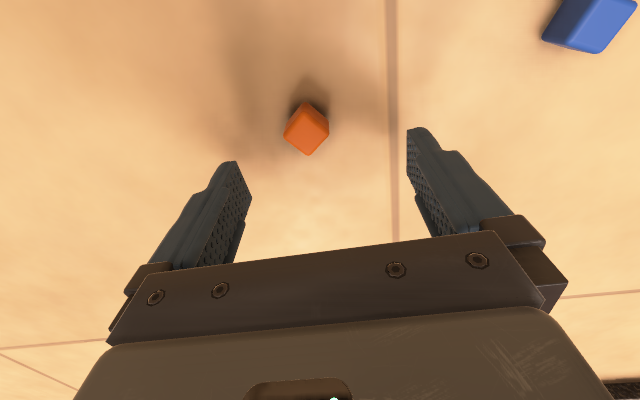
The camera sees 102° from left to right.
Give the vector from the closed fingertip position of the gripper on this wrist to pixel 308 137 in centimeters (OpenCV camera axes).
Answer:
(-0.8, -1.8, 0.5)

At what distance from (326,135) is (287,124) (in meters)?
0.027

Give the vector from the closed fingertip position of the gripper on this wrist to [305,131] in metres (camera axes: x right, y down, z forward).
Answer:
(-0.010, -0.021, 0.003)

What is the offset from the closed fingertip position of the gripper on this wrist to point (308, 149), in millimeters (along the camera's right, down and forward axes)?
(-9, -12, 10)

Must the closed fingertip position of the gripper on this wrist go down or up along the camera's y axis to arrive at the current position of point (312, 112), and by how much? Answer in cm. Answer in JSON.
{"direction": "up", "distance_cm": 3.3}

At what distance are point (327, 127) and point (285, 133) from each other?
2.6 centimetres

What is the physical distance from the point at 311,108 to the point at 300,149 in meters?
0.026

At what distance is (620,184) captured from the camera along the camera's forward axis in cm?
20.3

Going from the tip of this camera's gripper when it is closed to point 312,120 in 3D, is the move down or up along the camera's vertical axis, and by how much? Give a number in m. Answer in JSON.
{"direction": "up", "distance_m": 0.027}

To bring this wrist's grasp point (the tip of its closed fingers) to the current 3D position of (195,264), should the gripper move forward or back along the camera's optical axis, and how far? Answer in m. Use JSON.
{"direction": "back", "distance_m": 0.058}

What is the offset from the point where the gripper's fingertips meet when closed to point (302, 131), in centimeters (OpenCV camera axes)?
(-1.2, -2.1, 0.3)

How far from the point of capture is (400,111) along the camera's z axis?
17.0 centimetres

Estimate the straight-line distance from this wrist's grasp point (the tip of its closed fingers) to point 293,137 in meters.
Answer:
0.026

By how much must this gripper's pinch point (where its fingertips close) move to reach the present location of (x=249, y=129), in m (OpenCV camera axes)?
(-0.049, -0.028, 0.026)

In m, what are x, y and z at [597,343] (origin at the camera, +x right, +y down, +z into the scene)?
(0.387, 0.200, 0.365)

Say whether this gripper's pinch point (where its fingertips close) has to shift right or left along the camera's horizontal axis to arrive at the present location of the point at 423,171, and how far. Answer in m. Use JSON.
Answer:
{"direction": "right", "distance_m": 0.042}

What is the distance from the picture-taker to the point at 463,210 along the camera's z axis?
8.5 cm

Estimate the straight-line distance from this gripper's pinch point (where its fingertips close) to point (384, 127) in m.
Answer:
0.057

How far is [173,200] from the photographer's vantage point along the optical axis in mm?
216

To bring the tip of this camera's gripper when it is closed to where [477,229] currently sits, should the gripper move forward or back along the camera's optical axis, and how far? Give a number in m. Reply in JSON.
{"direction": "back", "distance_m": 0.073}
